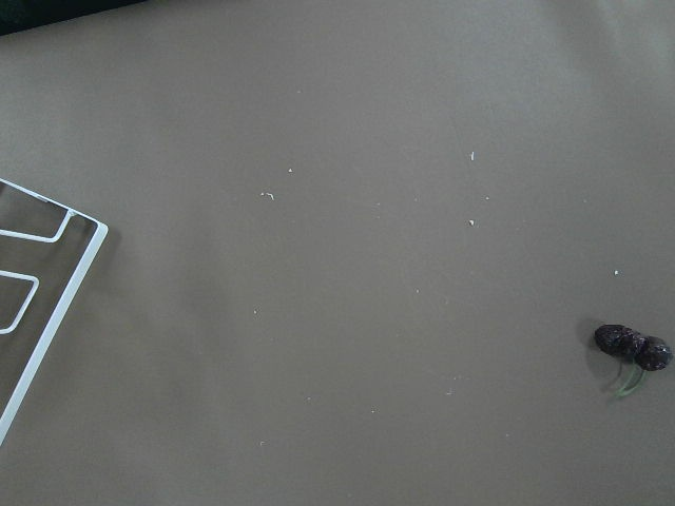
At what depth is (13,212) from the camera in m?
0.38

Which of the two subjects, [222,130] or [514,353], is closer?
[514,353]

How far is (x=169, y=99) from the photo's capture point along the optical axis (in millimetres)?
396

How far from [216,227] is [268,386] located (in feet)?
0.42

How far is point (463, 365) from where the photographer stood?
1.200 feet

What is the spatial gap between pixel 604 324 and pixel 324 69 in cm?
29.8

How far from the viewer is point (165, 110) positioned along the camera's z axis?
0.39 metres

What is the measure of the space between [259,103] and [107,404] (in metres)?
0.26

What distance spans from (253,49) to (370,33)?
0.321ft

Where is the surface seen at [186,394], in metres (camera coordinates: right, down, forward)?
(-0.111, 0.102, 0.359)

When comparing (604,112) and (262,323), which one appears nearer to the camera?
(262,323)

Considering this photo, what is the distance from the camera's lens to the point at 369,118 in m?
0.40

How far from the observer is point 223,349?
1.197 feet

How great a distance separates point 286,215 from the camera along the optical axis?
38.2cm

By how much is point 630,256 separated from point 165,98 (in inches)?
15.31

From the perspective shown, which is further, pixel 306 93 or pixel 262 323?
pixel 306 93

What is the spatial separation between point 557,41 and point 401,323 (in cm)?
27.1

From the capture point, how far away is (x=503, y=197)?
1.270 ft

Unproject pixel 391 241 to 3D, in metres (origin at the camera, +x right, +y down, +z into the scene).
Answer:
(0.042, -0.011, 0.380)

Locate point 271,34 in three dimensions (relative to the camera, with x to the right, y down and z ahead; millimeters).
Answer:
(-55, -184, 407)

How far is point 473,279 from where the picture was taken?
0.38m
